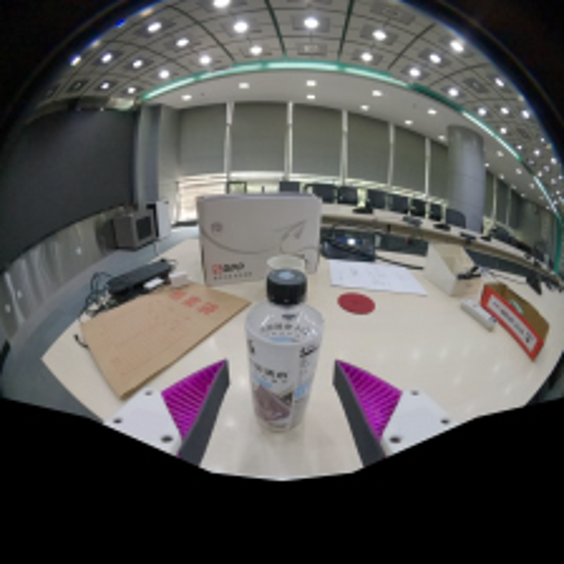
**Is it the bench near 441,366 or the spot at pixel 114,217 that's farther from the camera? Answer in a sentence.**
I'd go with the spot at pixel 114,217.

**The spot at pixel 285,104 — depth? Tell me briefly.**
396 centimetres, roughly.

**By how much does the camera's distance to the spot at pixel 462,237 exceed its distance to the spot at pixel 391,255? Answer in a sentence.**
It's 83 centimetres deeper.

